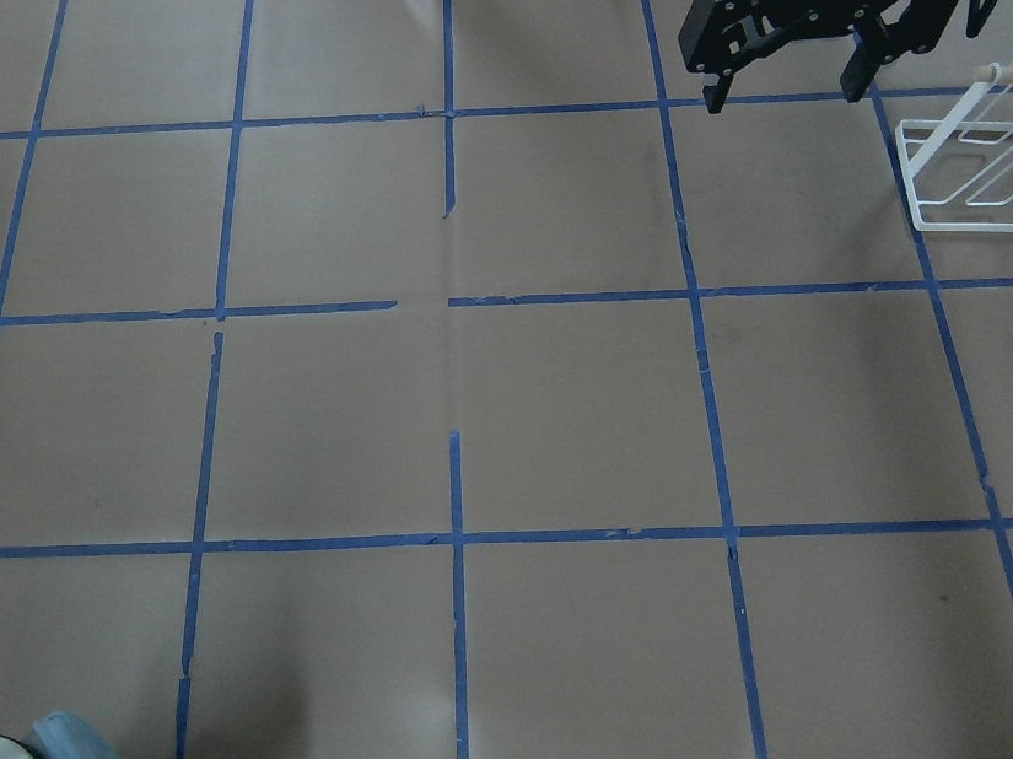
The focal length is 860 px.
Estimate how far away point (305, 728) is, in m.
0.725
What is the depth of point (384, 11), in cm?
105.0
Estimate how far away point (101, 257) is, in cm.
93.6
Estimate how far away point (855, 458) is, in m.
0.798
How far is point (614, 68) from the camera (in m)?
0.994
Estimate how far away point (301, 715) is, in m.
0.733
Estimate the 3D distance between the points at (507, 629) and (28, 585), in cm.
44.1
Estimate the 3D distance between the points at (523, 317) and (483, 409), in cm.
10.6
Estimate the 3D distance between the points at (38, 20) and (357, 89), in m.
0.431
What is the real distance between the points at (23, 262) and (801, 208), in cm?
83.8
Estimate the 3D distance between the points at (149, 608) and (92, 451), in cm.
16.4
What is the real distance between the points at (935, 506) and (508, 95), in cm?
60.1
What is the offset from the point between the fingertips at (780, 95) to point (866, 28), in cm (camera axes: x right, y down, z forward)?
1.9, -1.9, -7.6
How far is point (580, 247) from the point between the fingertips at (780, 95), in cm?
35.0
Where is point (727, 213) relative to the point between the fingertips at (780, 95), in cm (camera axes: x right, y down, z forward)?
8.1, 3.8, 33.8
